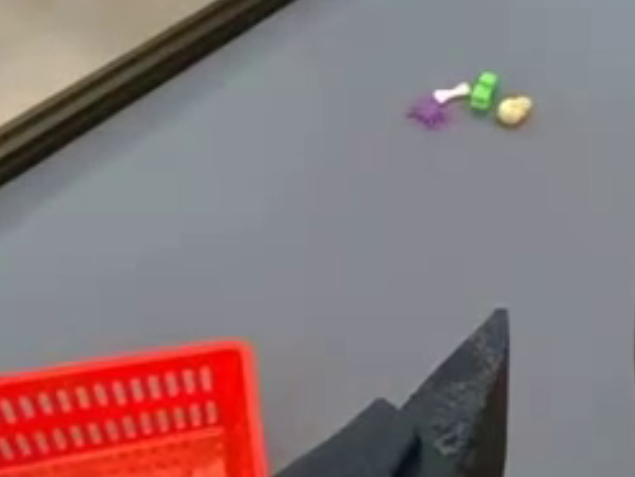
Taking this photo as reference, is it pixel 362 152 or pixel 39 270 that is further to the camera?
pixel 362 152

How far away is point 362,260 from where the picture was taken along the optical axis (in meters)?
0.460

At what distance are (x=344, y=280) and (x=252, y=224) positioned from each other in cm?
6.3

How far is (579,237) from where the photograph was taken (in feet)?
1.541

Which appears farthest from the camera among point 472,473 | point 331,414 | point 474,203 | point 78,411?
point 474,203

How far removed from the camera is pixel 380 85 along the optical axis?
0.542 metres

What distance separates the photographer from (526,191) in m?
0.490

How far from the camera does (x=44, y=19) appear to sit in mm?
1851

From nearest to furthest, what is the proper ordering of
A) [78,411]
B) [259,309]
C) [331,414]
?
[78,411]
[331,414]
[259,309]

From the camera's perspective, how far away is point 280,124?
0.520 meters

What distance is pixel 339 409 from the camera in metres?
0.408

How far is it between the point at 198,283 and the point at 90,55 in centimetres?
144.9

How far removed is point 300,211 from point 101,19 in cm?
151.6

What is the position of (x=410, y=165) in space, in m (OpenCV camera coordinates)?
(0.058, -0.044, 0.501)

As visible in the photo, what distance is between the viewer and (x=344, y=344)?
0.429 metres

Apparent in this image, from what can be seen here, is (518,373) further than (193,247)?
No

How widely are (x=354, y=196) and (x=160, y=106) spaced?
135 millimetres

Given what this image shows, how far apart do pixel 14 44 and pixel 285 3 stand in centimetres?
137.1

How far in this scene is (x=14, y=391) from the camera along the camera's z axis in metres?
0.358

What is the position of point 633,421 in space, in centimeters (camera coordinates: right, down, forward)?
(15.9, 9.3, 40.1)

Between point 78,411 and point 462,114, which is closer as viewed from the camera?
point 78,411

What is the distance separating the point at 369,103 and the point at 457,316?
0.538 ft

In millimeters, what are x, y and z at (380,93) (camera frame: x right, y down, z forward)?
(42, -94, 537)
